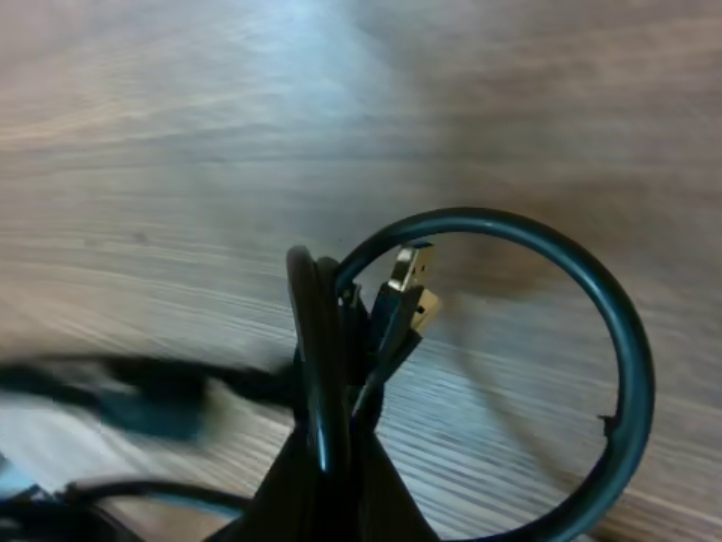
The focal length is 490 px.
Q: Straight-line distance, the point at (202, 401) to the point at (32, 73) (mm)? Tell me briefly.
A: They're about 225 mm apart.
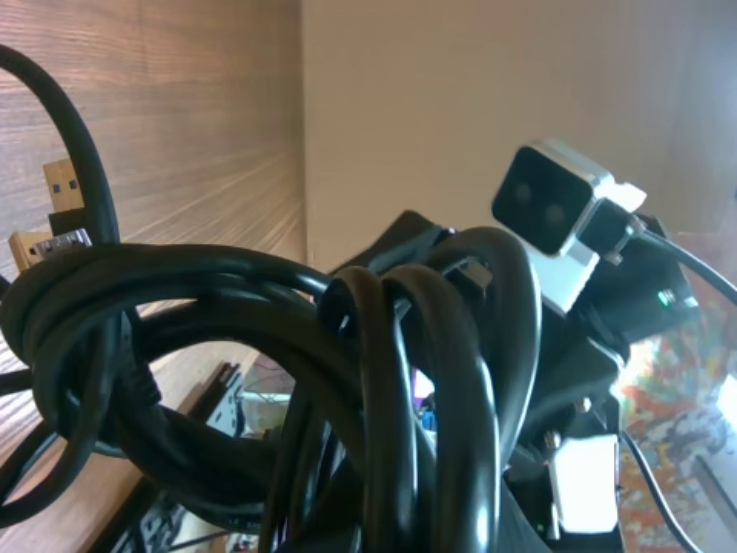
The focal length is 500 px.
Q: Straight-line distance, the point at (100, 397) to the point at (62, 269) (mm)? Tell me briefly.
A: They're about 30 mm apart.
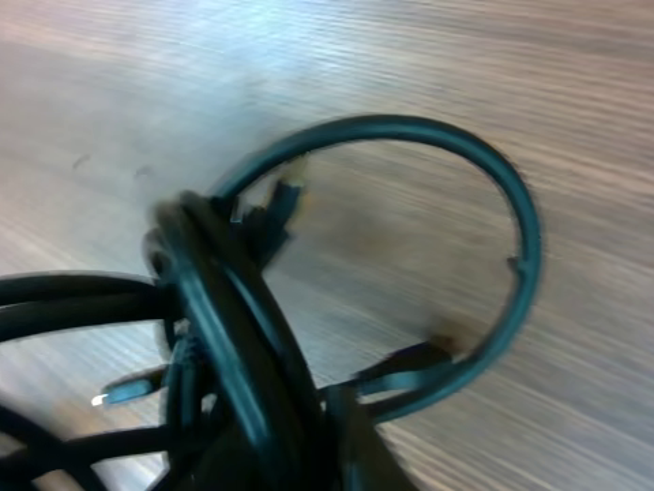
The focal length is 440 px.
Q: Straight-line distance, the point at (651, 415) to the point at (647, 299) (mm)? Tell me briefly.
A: They're about 45 mm apart.
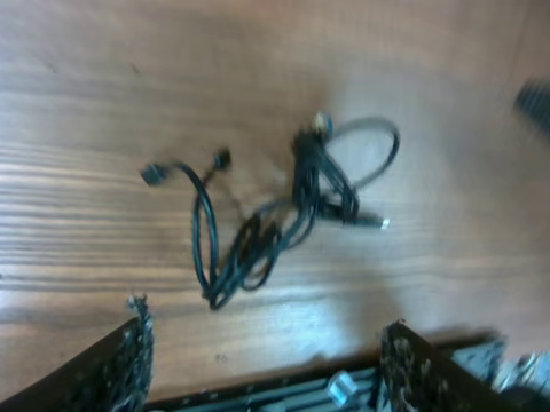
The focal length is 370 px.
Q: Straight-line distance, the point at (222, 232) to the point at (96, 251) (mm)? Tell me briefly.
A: They're about 106 mm apart.
